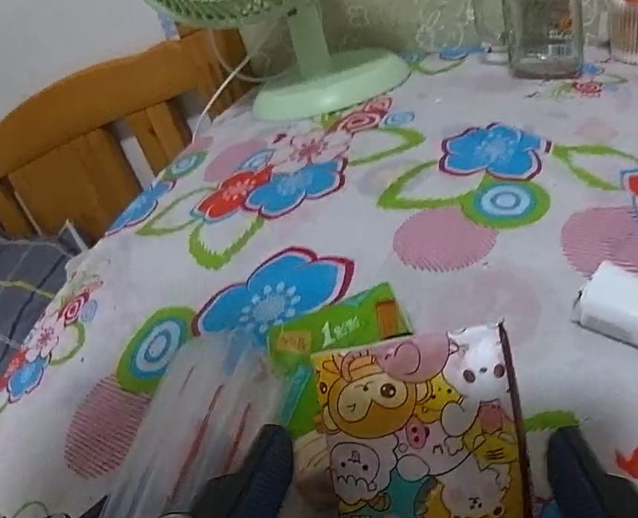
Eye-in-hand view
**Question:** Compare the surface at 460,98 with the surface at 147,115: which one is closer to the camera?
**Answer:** The surface at 460,98.

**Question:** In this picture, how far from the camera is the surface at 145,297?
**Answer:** 11.0 inches.

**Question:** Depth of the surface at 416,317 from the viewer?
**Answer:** 7.7 inches.

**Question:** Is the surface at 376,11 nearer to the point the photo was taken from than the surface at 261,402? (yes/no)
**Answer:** No.

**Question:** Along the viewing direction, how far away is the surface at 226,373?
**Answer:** 5.6 inches.

